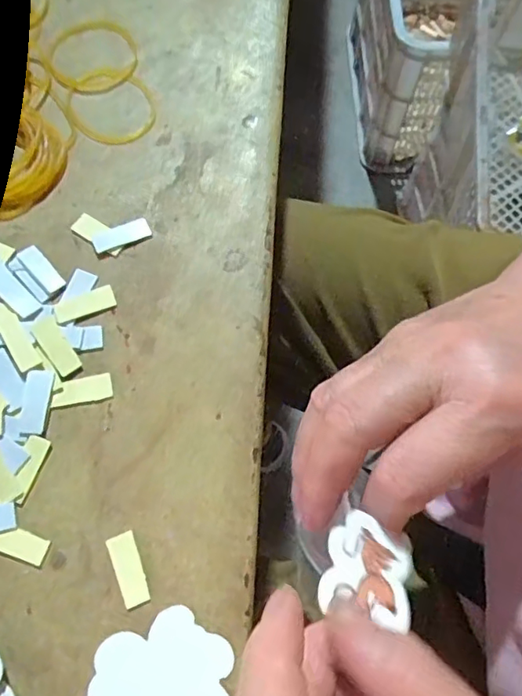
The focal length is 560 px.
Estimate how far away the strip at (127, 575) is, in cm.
22.7
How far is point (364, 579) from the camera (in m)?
0.188
